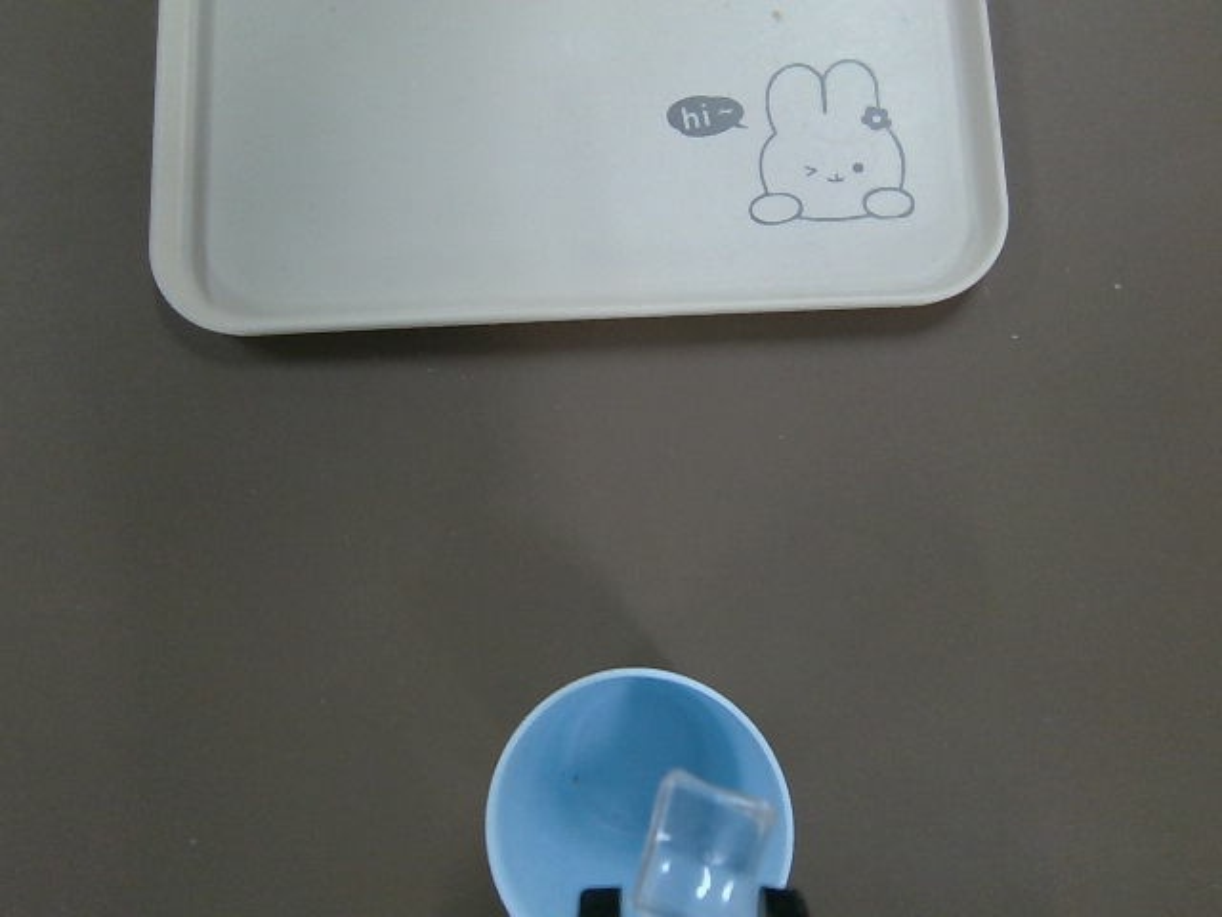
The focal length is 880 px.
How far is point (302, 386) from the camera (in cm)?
32.2
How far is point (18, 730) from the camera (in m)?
0.308
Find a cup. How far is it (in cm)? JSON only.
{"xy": [583, 768], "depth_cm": 28.3}
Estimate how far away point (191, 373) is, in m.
0.324
